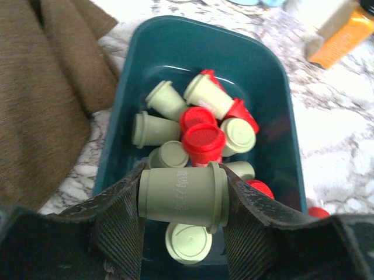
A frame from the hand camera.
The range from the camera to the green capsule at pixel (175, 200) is 11 cm.
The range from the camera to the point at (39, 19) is 19 cm.
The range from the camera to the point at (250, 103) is 28 cm.
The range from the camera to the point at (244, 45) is 25 cm.
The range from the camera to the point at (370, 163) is 32 cm.
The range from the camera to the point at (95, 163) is 22 cm.
